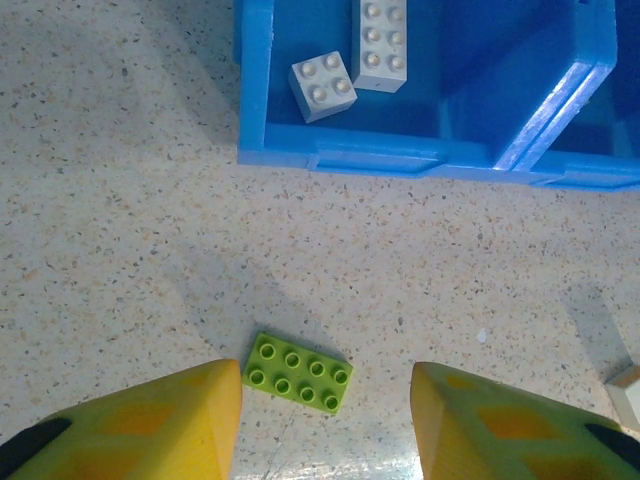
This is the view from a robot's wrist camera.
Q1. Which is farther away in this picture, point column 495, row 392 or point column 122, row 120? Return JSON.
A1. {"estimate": "point column 122, row 120"}

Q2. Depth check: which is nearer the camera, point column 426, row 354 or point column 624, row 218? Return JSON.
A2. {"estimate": "point column 426, row 354"}

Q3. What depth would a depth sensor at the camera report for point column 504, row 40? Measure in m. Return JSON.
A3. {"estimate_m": 0.22}

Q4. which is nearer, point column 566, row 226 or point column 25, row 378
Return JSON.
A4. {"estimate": "point column 25, row 378"}

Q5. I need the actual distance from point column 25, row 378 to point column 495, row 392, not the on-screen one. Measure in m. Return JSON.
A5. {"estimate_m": 0.24}

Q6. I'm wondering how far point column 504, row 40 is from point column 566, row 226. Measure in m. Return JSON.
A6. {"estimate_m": 0.16}

